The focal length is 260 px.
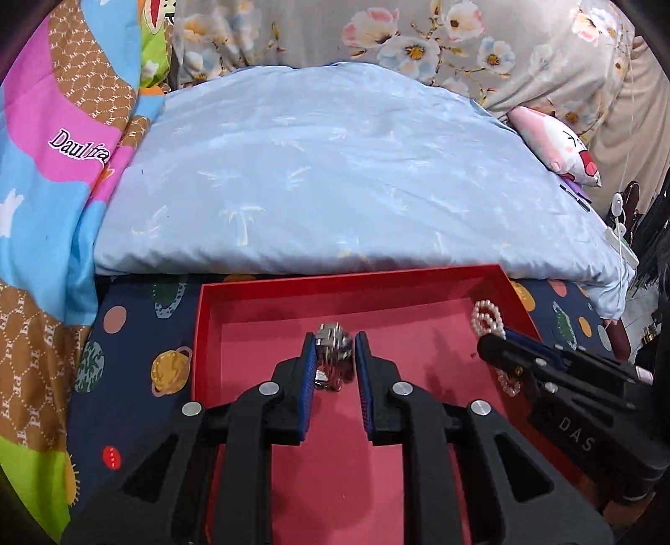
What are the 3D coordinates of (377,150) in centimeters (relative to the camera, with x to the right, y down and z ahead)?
(5.9, -16.9, 32.8)

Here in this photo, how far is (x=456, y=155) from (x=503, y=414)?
0.409m

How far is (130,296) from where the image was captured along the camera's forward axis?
18.6cm

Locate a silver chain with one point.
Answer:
(333, 342)

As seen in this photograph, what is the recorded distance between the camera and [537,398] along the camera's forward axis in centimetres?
7.5

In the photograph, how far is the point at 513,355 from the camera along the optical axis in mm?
113

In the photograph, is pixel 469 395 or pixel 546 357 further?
pixel 469 395

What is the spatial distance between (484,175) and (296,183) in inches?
12.66

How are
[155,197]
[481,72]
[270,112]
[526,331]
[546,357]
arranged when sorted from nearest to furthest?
1. [546,357]
2. [526,331]
3. [155,197]
4. [270,112]
5. [481,72]

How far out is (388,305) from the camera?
0.671 feet

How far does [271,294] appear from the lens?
0.168 m

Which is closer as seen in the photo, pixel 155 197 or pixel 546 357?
pixel 546 357

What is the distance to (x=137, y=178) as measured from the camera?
0.220 meters

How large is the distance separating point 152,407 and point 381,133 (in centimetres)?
45.5

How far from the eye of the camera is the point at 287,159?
273mm

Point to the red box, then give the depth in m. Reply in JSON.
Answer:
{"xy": [348, 281], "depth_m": 0.174}

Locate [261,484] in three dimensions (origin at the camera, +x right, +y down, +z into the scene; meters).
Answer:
(-0.016, 0.044, 0.039)

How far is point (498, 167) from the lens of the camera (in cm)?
41.9

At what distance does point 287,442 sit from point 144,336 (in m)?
0.178
